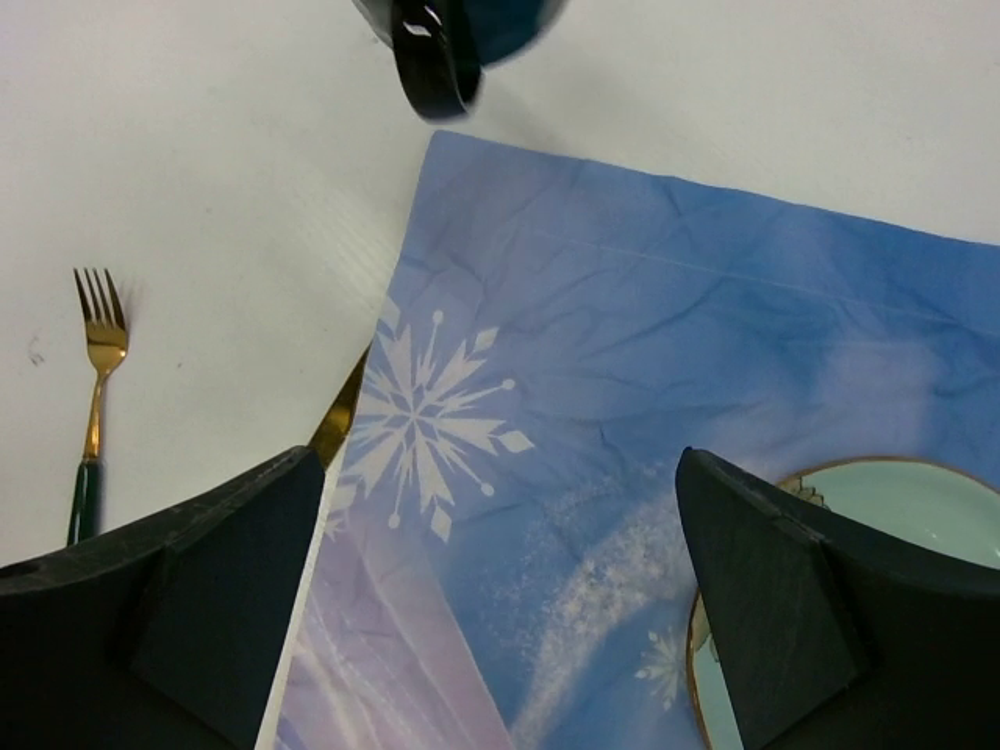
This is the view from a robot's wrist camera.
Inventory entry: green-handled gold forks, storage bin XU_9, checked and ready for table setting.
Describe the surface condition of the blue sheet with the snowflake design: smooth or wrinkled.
Wrinkled

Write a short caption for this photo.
Table setting with a snowflake placemat

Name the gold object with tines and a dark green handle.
A fork

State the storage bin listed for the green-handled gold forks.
The forks are listed in storage bin XU_9.

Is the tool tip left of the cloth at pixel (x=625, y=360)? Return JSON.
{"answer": true}

